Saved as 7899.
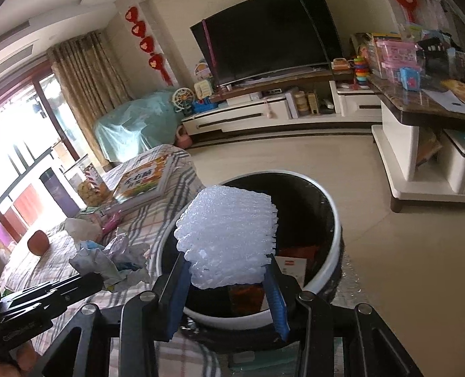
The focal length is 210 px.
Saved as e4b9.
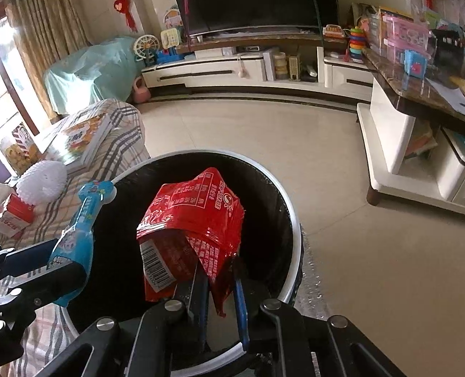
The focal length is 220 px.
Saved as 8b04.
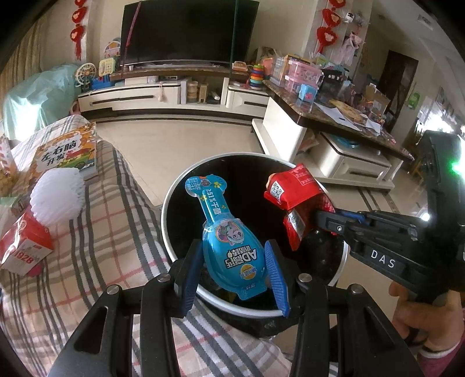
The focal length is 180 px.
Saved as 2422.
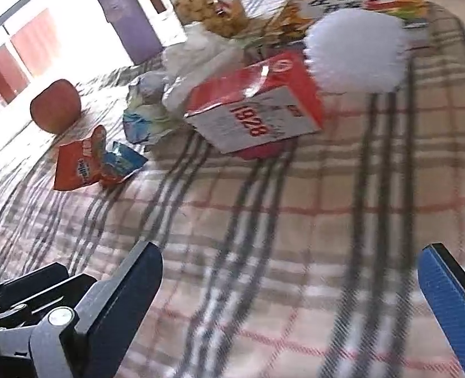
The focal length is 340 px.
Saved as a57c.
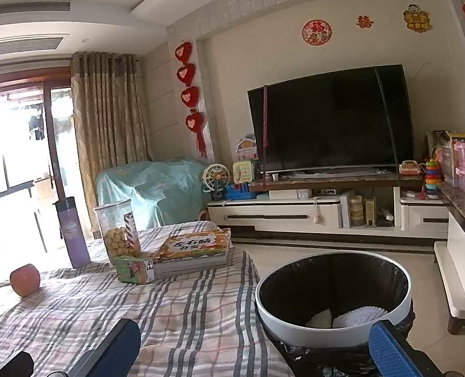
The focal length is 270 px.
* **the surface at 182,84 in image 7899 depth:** 2.05 m.
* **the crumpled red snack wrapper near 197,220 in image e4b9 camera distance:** 0.10 m.
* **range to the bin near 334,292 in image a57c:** 0.37 m.
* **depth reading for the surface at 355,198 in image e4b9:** 0.75 m.
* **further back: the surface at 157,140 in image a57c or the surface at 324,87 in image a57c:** The surface at 157,140 in image a57c.
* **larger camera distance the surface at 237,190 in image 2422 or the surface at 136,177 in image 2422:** The surface at 136,177 in image 2422.
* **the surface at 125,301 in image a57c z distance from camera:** 0.40 m.
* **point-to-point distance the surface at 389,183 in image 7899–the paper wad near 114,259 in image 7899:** 0.96 m.
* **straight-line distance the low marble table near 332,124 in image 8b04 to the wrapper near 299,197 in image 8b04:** 0.72 m.
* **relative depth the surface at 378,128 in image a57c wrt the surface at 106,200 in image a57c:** -0.79 m.
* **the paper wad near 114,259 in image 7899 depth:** 0.14 m.
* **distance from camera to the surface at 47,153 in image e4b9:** 0.33 m.
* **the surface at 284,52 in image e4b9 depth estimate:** 1.30 m.
